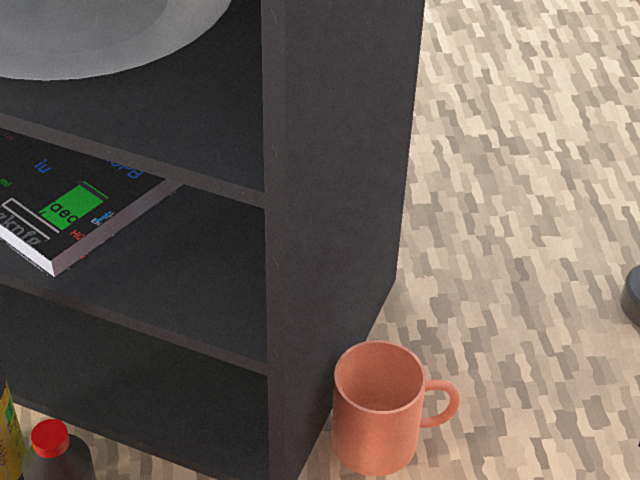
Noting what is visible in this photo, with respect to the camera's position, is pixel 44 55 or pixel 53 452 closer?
pixel 44 55

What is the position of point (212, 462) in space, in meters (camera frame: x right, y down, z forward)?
(-0.101, 0.208, 1.055)

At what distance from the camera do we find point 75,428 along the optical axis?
109.5cm

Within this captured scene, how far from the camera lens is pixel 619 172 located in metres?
1.37

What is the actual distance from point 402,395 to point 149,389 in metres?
0.25

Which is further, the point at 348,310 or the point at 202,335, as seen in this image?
the point at 348,310

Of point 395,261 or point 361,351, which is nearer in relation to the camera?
point 361,351

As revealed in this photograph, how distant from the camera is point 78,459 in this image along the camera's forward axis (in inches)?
37.28

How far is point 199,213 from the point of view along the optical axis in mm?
1015

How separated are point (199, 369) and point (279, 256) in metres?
0.36

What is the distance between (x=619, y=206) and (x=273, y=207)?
68.1 cm

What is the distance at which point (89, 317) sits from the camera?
117.3cm

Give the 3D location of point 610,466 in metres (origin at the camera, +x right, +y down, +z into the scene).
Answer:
(0.279, 0.217, 1.079)

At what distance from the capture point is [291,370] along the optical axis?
0.92 meters

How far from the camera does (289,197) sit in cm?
76.7

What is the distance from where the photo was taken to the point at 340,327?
3.422 feet

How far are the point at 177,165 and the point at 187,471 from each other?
394 millimetres
